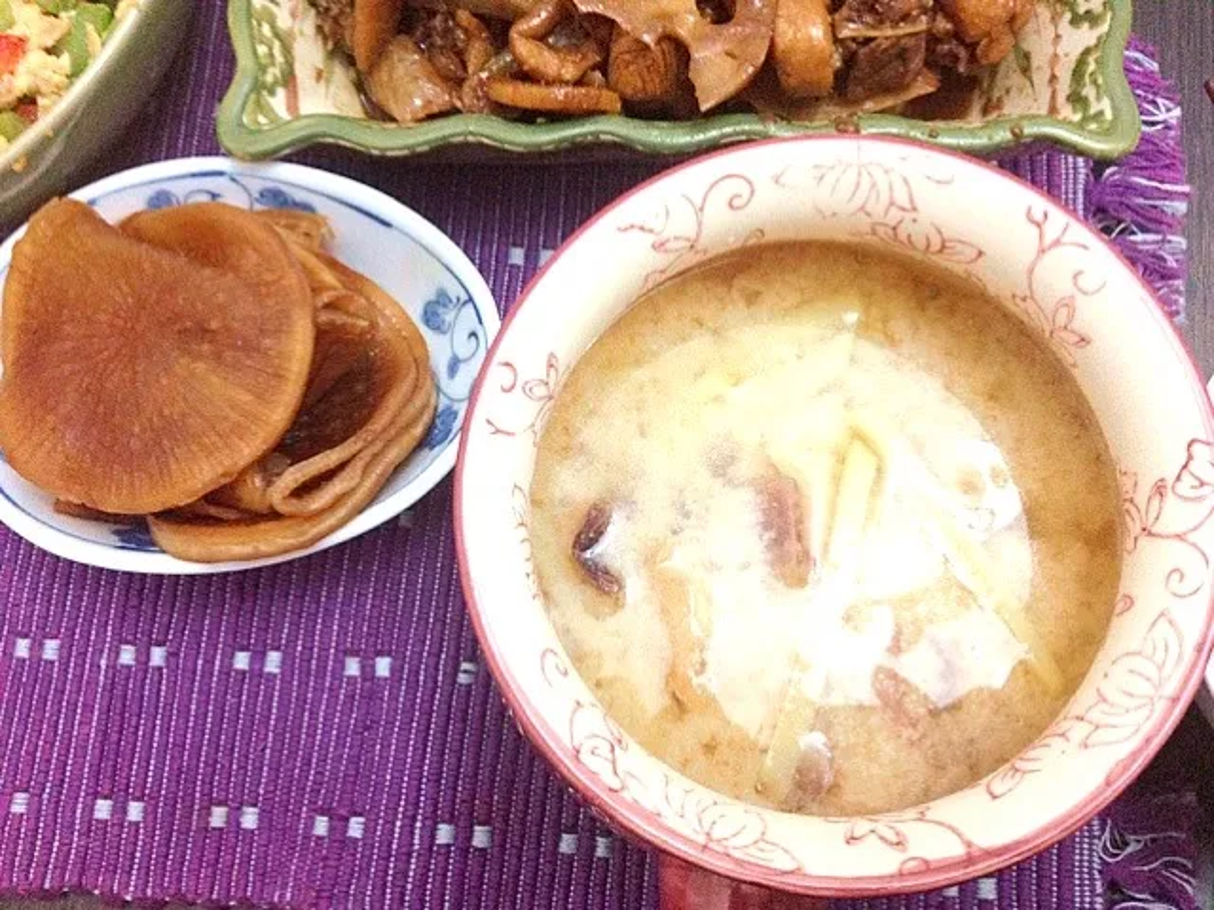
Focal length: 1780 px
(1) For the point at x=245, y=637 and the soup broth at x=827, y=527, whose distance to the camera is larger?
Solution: the point at x=245, y=637
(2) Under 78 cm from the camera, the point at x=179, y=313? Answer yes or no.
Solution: yes
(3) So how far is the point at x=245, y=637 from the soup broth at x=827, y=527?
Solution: approximately 12.6 cm
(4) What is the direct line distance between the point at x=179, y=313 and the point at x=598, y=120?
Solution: approximately 9.1 cm
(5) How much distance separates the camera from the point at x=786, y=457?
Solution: approximately 31.2 cm
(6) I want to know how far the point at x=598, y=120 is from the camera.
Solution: approximately 35.0 cm
